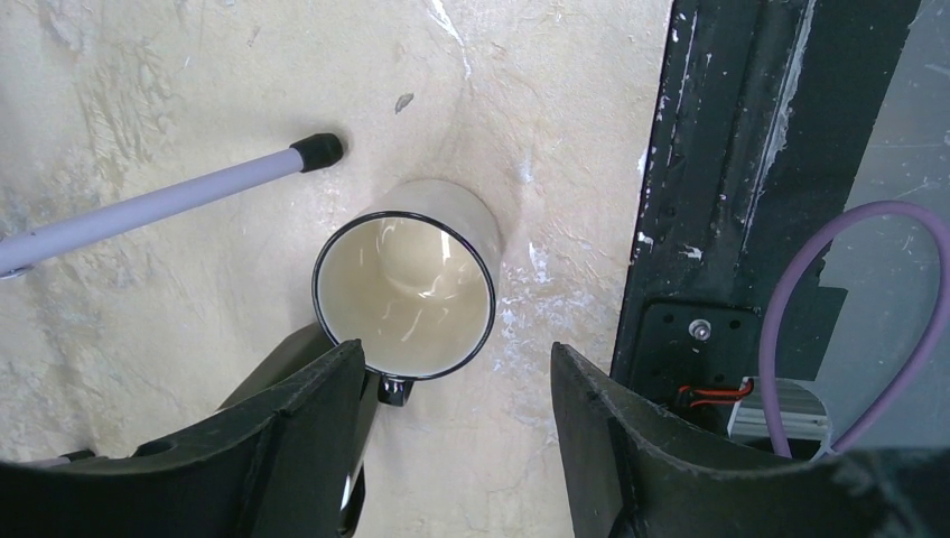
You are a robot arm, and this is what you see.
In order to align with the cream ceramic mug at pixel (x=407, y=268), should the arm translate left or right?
left
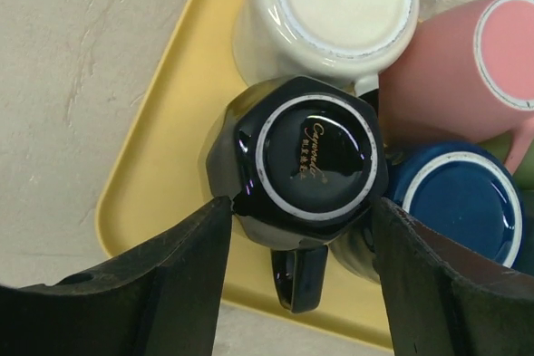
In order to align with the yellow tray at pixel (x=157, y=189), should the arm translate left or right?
left
